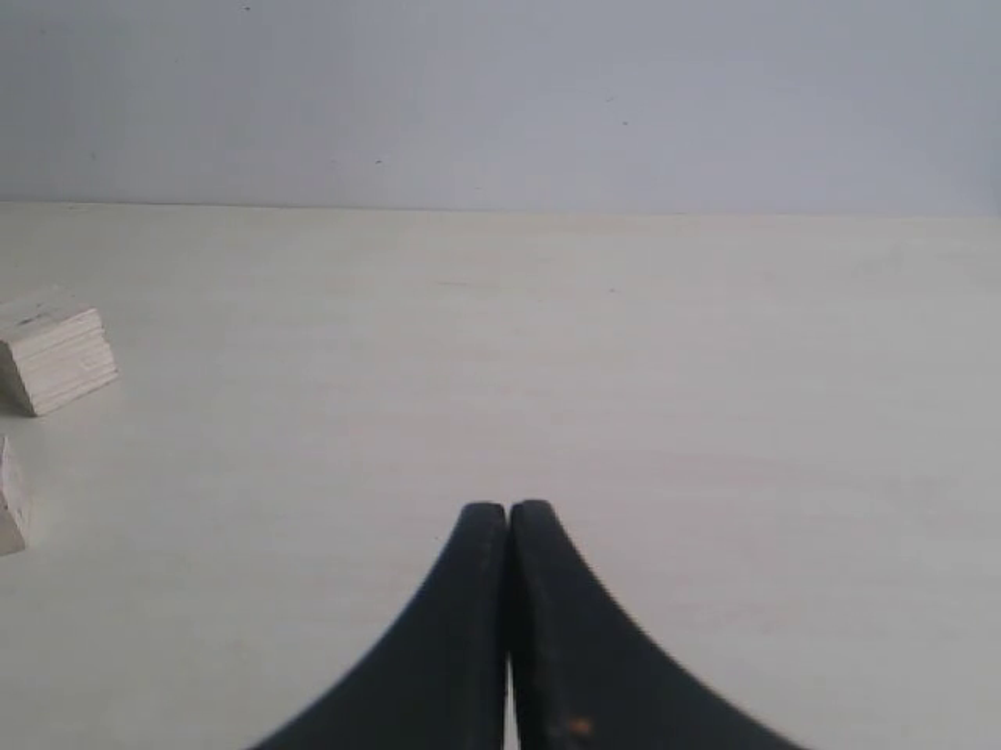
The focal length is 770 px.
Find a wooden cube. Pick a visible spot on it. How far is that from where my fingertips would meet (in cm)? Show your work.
Where the fingertips would meet: at (508, 560), depth ≈ 12.0 cm
Wooden cube: at (55, 349), depth ≈ 42.7 cm
Ahead = object depth - fingertip depth = 42.7 - 12.0 = 30.7 cm
Right of the fingertips ≈ -24.5 cm
Down from the fingertips ≈ -3.1 cm
Straight-line distance = √(ahead² + right² + down²) = √(30.7² + (-24.5)² + (-3.1)²) = 39.4 cm
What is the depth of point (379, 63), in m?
0.61
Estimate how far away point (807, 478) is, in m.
0.40
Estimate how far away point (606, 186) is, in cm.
66.3
